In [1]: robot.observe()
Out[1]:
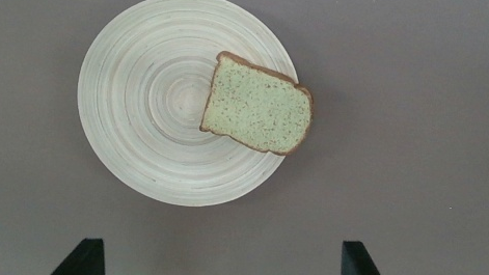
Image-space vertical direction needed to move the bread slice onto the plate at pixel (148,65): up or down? Up.
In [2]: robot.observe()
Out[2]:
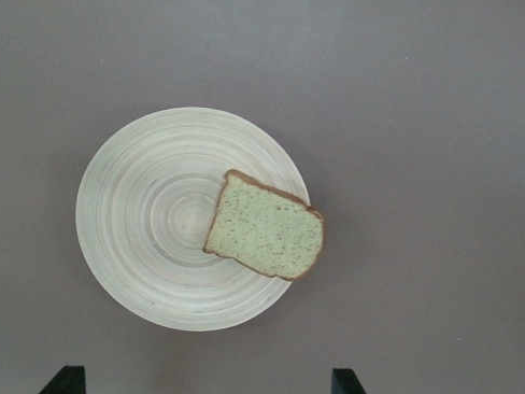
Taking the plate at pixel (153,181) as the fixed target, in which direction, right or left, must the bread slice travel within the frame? Left.
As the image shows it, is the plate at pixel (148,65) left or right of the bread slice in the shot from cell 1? Left.
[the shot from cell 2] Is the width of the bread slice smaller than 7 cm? No.
